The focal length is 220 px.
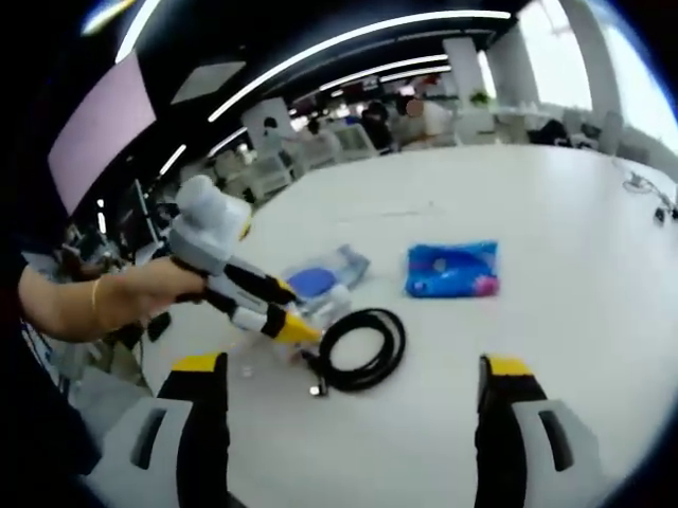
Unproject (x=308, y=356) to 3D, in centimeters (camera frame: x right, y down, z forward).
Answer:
(-4.8, 11.5, 24.3)

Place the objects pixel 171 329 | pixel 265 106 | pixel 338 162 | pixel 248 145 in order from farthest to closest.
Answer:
pixel 248 145 > pixel 265 106 > pixel 338 162 > pixel 171 329

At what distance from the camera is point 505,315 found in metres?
0.21

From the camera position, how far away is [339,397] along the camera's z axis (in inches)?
8.10

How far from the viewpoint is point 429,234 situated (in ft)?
1.26

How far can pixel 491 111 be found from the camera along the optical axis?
7.120 feet

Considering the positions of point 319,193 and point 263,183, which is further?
point 263,183

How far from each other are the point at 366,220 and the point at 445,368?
37.0 cm

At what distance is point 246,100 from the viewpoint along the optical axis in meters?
4.25

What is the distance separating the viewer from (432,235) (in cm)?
37.9

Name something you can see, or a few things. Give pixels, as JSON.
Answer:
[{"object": "pink screen", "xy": [101, 127]}]

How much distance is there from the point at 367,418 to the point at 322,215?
520mm

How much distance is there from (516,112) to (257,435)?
3.56 meters

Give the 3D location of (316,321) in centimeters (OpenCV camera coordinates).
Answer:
(-4.4, 8.5, 29.1)

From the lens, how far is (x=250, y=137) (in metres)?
4.89

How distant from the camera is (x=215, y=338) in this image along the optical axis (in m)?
0.34

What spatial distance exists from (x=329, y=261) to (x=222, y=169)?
20.021 ft

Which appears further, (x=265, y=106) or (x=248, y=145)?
(x=248, y=145)
